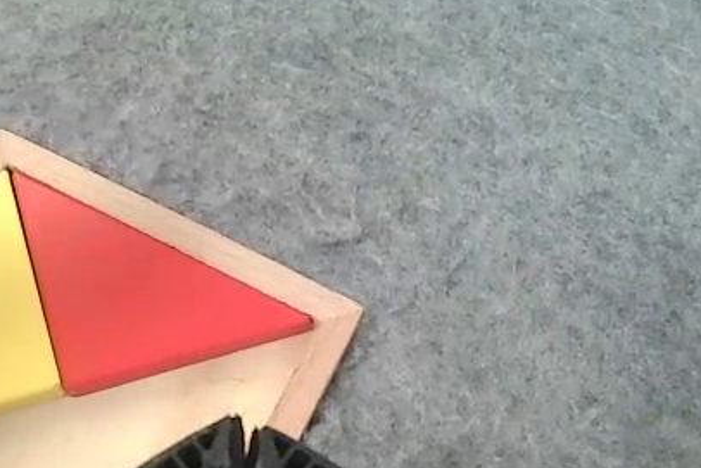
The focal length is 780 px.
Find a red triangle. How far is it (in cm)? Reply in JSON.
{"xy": [133, 308], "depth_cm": 21.2}
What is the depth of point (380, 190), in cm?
24.5
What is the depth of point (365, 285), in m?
0.232
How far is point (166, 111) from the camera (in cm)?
24.8
